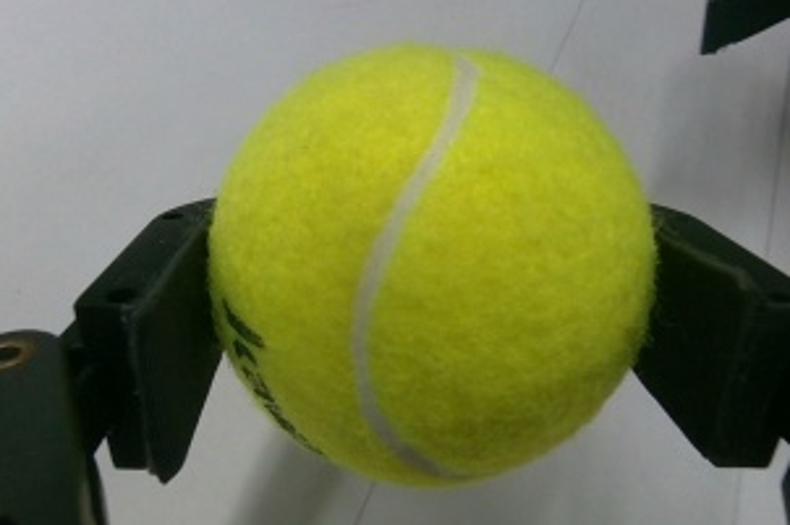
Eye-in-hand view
The physical width of the tennis ball comes out to 5cm.
Relative to the camera, the tennis ball sits at a depth of 6cm.
